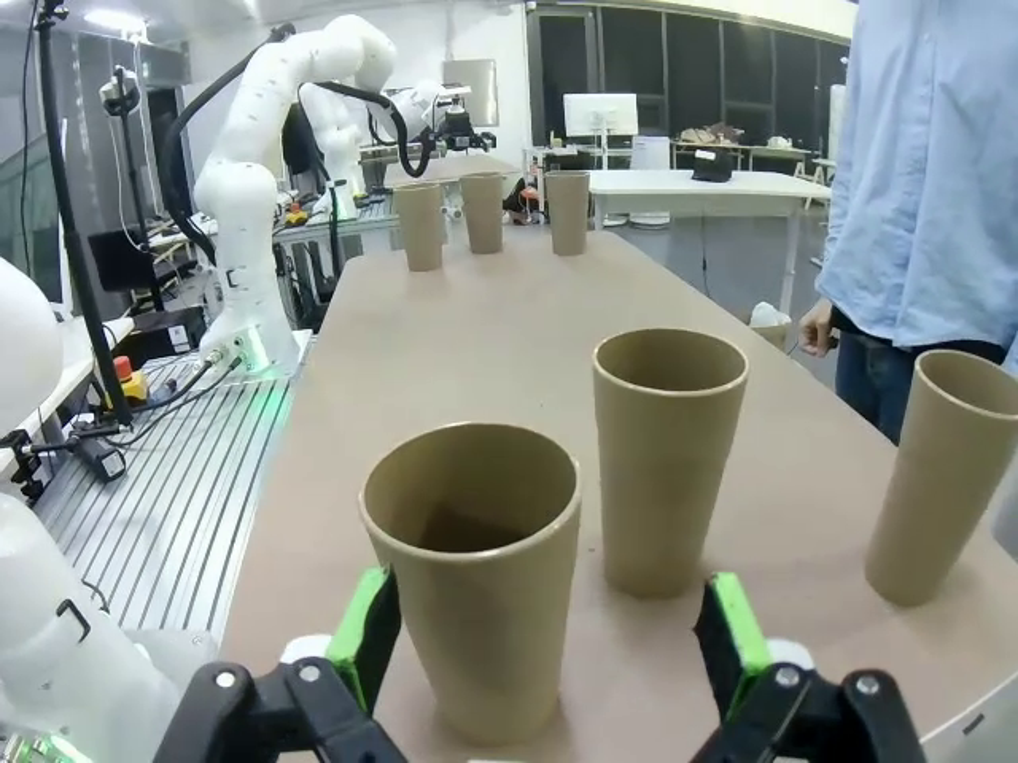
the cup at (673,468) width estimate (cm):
7.2
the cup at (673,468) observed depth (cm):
29.3
